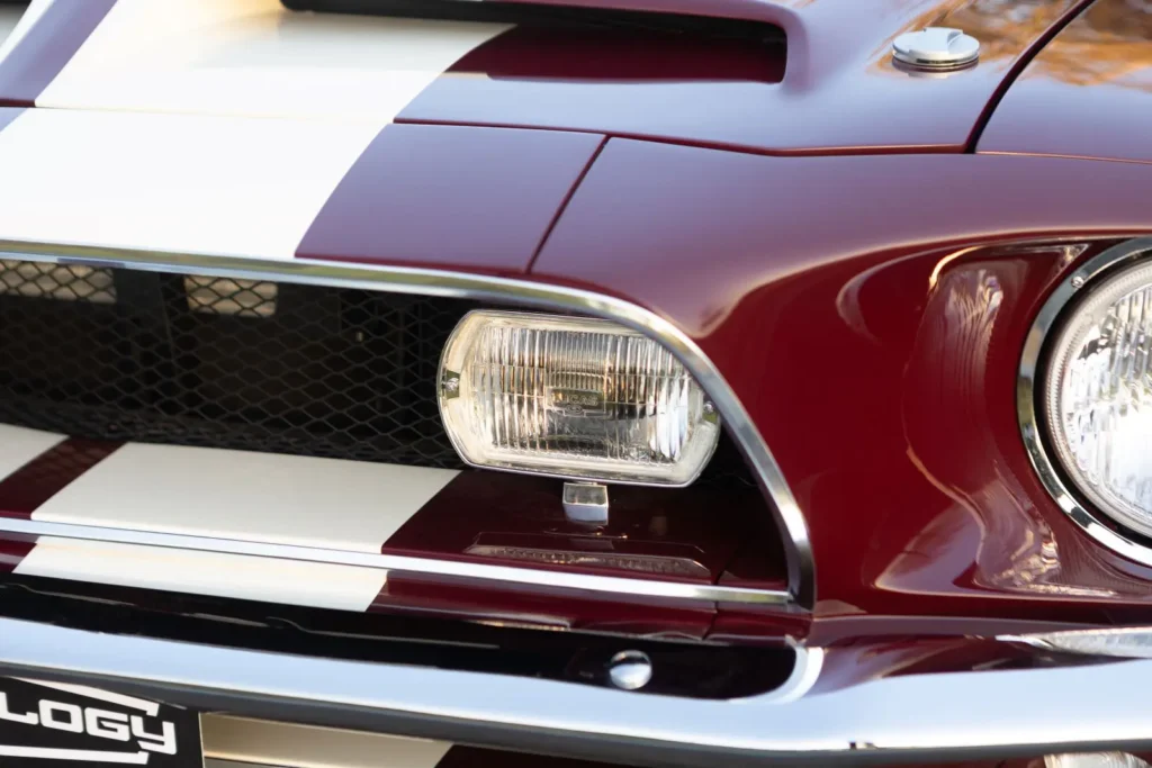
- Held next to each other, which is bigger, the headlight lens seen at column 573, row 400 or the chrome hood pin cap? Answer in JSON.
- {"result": "headlight lens"}
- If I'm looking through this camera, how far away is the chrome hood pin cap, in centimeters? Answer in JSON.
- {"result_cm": 137}
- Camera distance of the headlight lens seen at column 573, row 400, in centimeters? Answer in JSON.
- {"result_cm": 133}
